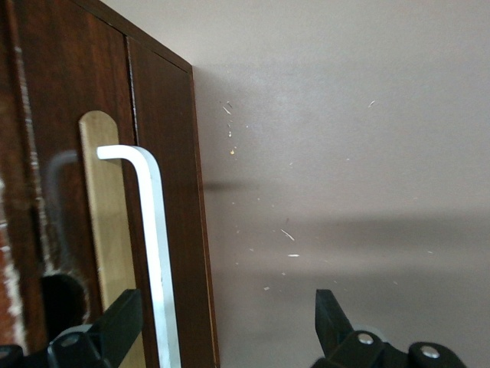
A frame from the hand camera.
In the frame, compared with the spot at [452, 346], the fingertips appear higher.
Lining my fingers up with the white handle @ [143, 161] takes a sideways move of 5 cm to the left.
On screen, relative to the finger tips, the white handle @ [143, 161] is higher.
